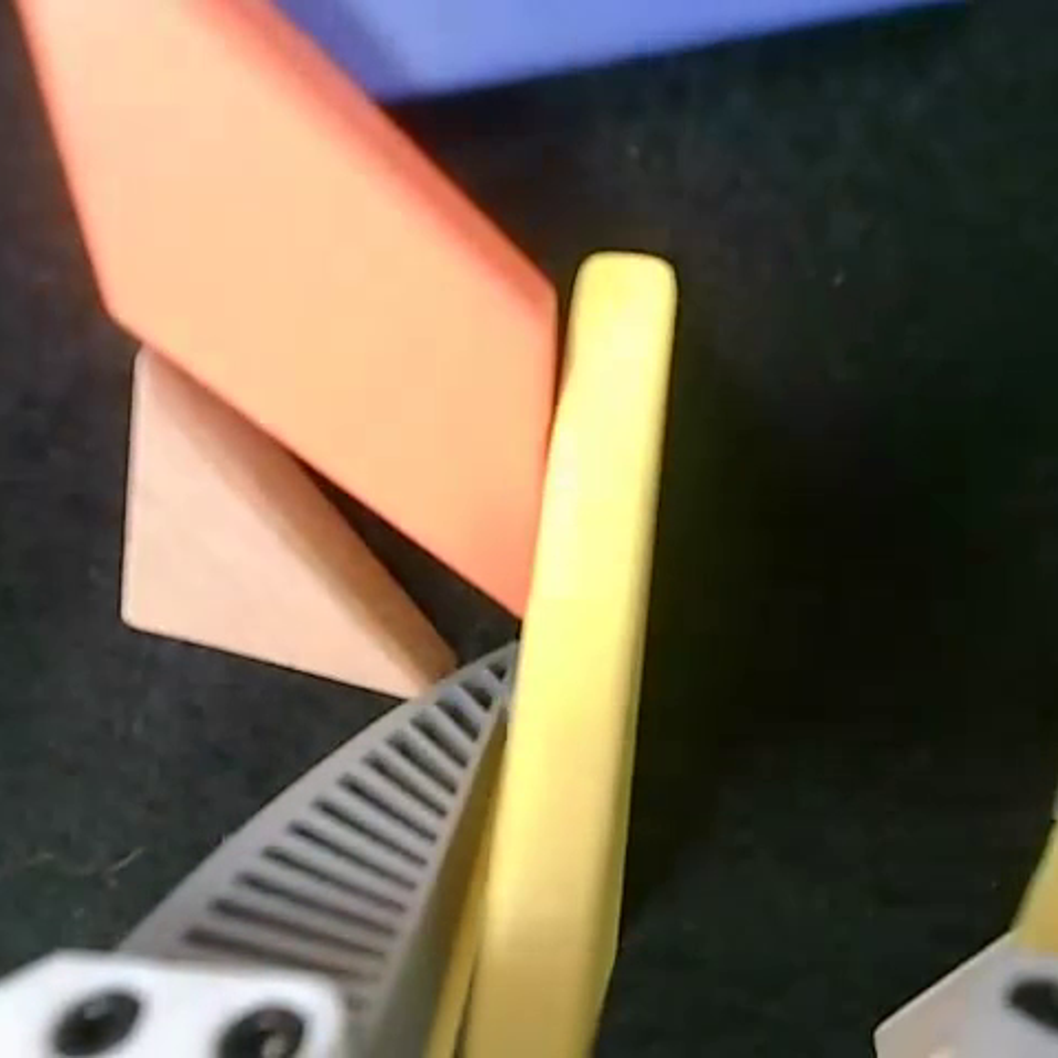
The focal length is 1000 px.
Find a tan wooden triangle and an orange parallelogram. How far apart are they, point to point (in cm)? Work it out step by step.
Tan wooden triangle: at (239, 563), depth ≈ 10.2 cm
Orange parallelogram: at (285, 287), depth ≈ 7.9 cm
Offset across the image ≈ 2.6 cm
Depth offset = 10.2 − 7.9 = 2.3 cm
Distance = √(offset across the image² + depth offset²) = √(2.6² + 2.3²) = 3.5 cm
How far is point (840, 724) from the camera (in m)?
0.115
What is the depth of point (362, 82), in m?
0.077
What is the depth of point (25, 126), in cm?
8.5
